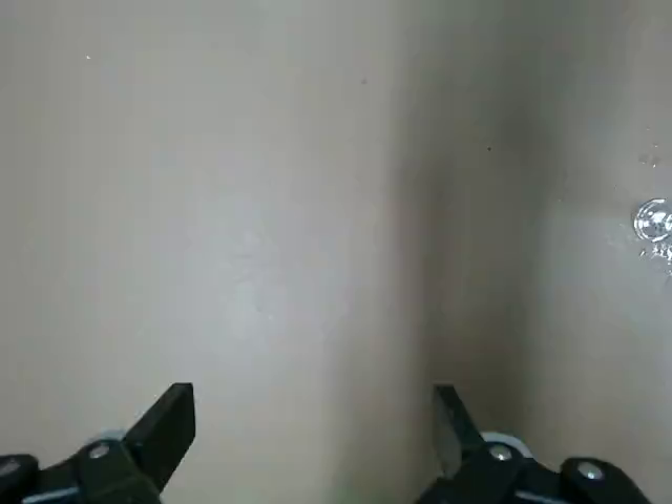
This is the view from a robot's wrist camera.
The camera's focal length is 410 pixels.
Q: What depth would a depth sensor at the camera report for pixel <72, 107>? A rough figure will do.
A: 21 inches
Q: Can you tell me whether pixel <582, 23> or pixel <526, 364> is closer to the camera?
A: pixel <582, 23>
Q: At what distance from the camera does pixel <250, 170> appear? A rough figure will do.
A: 22 inches
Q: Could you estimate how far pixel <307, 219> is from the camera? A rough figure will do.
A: 22 inches
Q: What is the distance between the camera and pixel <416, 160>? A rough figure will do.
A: 22 inches
